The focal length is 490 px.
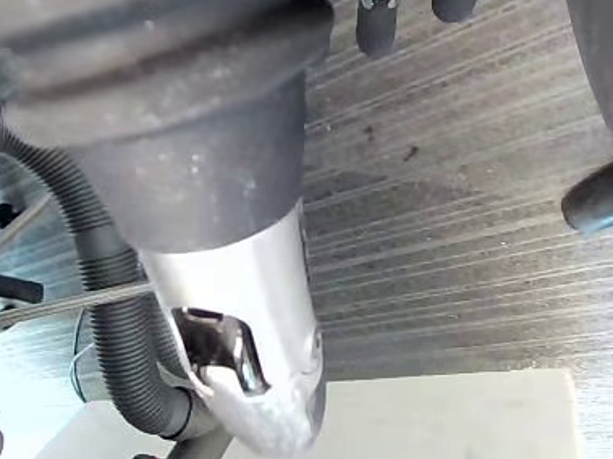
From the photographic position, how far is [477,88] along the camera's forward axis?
23.67 inches

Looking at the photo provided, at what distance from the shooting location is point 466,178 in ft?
2.170

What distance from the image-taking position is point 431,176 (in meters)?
0.673

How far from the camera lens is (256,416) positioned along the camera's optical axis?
6.9cm

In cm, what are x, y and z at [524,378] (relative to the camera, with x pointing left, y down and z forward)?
(-33.0, 22.5, 78.1)

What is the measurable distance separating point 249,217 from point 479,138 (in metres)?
0.623

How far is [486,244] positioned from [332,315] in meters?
0.268

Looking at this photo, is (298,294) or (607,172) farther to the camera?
(607,172)

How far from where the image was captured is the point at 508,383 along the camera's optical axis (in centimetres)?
79.7

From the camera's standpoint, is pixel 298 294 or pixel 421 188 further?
pixel 421 188

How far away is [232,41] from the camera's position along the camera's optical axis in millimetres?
52

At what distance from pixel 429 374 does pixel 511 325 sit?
6.13 inches

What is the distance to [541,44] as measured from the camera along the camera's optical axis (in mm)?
560

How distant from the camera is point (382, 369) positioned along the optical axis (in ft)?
2.741

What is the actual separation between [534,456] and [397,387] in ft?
0.756

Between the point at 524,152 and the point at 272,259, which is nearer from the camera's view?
the point at 272,259

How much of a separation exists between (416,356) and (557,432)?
0.705ft

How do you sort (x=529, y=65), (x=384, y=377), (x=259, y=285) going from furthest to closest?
(x=384, y=377), (x=529, y=65), (x=259, y=285)

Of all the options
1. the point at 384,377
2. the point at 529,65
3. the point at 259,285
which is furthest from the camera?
the point at 384,377

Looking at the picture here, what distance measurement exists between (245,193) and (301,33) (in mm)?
21

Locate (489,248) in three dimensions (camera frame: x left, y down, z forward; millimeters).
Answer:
(-254, 24, 701)

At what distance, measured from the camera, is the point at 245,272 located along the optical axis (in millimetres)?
62

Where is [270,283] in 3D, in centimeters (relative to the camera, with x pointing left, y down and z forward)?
(0.5, 0.7, 6.5)
